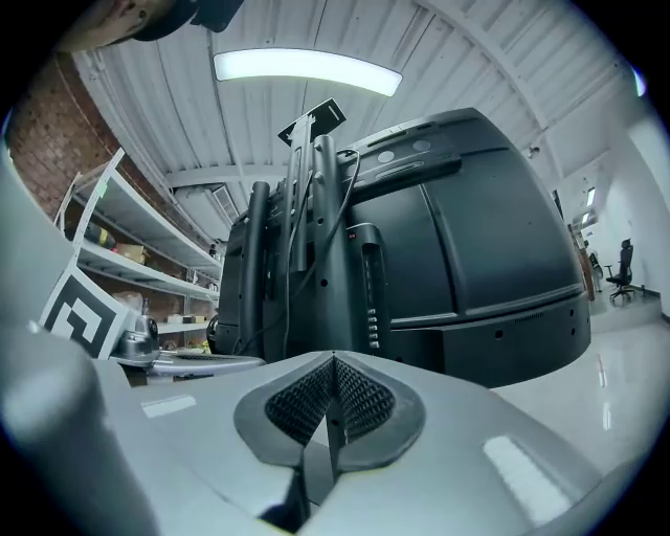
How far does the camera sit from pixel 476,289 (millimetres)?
It's roughly 200 mm from the lens.
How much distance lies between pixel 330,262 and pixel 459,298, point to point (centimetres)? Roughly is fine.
That's roughly 21 cm.
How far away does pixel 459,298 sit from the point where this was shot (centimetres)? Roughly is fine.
Pixel 459,298 sits about 21 cm away.
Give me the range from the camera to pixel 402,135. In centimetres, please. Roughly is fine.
Roughly 23 cm.
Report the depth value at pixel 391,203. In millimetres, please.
It's 311 mm away.
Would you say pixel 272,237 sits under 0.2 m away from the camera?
No.
